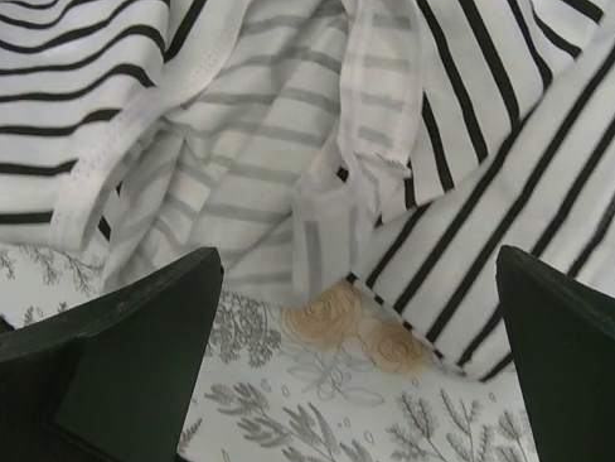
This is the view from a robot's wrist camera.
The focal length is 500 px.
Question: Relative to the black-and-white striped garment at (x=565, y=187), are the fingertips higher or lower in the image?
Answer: Lower

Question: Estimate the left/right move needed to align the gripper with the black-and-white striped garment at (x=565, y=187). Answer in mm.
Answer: Right 95 millimetres

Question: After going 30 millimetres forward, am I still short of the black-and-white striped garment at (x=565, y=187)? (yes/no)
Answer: Yes

